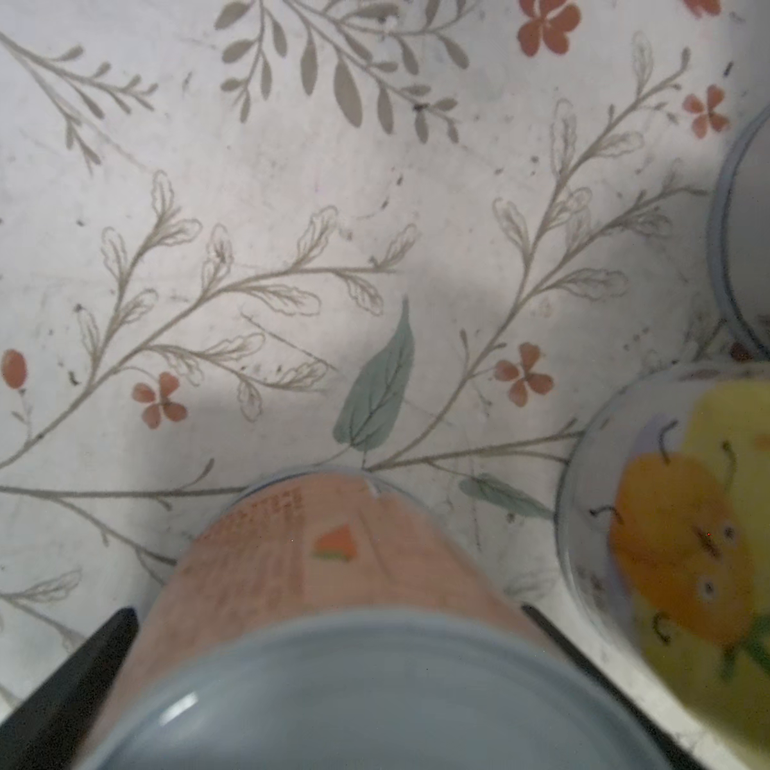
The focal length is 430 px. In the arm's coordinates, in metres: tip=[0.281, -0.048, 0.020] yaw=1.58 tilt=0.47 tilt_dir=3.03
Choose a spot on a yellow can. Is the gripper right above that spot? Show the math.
Yellow can: at (747, 533)
Where the gripper would land: (316, 609)
Gap right in the image ≈ 0.061 m
Gap up in the image ≈ 0.030 m
Image right, in the arm's axes = (cos(yaw), sin(yaw)) = (cos(1.58), sin(1.58)) = (-0.009, 1.000)
Image up, in the arm's axes = (-sin(yaw), cos(yaw)) = (-1.000, -0.009)
Move = gap right · image right + gap up · image up = 0.061 · (-0.009, 1.000) + 0.030 · (-1.000, -0.009) = (-0.031, 0.061) m
New position = tip + move = (0.281, -0.048) + (-0.031, 0.061) = (0.250, 0.013) m
Distance to move = √((-0.031)² + 0.061²) = 0.068 m
Lined up (within 0.02 m)? 0.068 ≥ 0.02, so no
